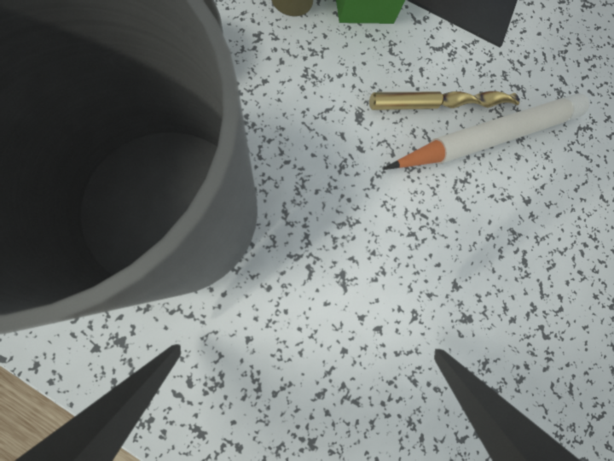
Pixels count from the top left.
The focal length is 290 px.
**Question:** I need to know which is nearer the camera, the marker near <495, 131> or point <304, 412>. Answer in a sentence.
**Answer:** Checking the marker near <495, 131> against point <304, 412>, the one with less depth is point <304, 412>.

**Question:** How far does the marker near <495, 131> sit from the mug near <117, 157>? Tell me briefly.
**Answer:** Straight-line distance, the mug near <117, 157> to the marker near <495, 131>: 202mm.

**Question:** distance from camera to the mug near <117, 157>? Answer in a sentence.
**Answer:** In camera coordinates, the mug near <117, 157> has a depth of 143mm.

**Question:** what depth is point <546, 214> at
Answer in a sentence.
**Answer:** From where the picture was taken, point <546, 214> is about 174mm away.

**Question:** Estimate the distance between the camera and point <465, 364>. Answer in a sentence.
**Answer:** Along the camera's viewing axis, point <465, 364> is 154mm out.

**Question:** Estimate depth: point <295, 379>. Answer in a sentence.
**Answer:** Along the camera's viewing axis, point <295, 379> is 142mm out.

